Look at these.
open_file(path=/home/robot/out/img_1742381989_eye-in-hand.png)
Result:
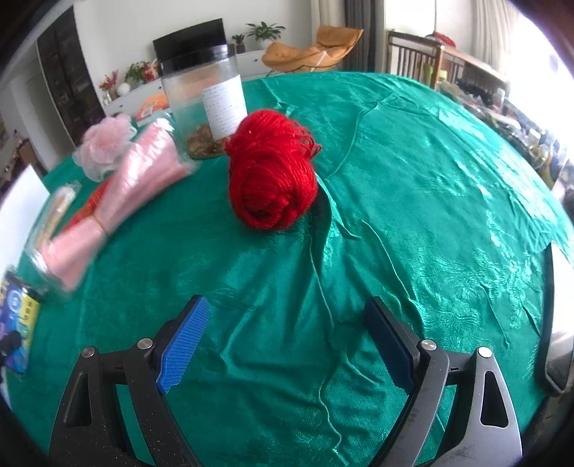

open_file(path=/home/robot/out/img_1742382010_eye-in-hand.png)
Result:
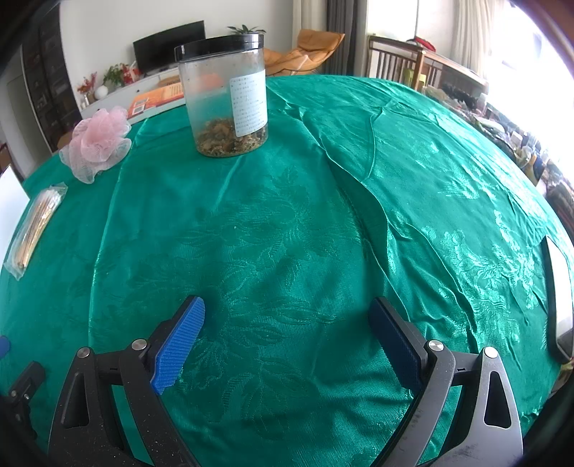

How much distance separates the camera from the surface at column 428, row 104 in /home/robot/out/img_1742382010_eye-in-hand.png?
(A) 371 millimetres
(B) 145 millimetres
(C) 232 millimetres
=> A
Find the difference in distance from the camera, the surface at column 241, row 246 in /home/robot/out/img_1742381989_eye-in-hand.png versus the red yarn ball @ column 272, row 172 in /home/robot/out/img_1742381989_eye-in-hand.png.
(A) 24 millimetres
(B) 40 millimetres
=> A
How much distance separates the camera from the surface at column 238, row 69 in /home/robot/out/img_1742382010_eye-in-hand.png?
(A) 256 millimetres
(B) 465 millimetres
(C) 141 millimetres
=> C
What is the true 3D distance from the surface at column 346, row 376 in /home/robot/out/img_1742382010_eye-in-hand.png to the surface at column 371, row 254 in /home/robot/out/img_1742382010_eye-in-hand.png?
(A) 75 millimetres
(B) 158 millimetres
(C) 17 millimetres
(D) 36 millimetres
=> A
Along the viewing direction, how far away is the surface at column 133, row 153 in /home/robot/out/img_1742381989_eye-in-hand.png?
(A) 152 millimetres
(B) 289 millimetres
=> A
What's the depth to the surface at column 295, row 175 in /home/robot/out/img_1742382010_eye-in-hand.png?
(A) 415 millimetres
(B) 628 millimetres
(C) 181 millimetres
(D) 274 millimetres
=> C
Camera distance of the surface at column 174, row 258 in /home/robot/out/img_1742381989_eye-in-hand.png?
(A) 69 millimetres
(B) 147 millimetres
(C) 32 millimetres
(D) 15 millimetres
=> B
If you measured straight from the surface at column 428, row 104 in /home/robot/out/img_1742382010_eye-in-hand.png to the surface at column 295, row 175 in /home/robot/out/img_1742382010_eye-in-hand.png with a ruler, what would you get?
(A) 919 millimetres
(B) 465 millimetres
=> B
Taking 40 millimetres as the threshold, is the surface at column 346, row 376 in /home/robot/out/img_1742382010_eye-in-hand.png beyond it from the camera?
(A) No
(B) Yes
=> B
